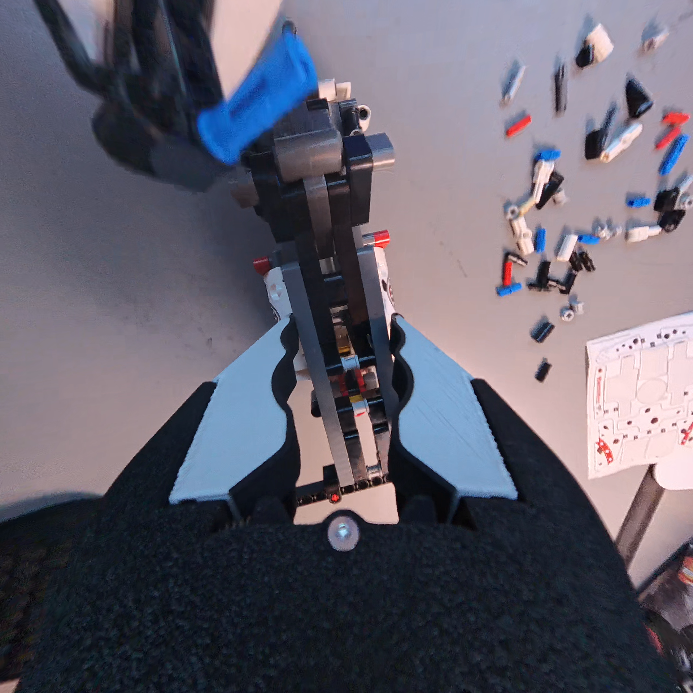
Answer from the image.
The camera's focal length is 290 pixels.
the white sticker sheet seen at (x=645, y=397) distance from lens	24 cm
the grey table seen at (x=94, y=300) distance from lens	18 cm
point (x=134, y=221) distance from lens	17 cm
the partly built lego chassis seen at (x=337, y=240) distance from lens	12 cm
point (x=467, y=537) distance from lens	5 cm
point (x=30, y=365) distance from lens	19 cm
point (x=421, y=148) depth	18 cm
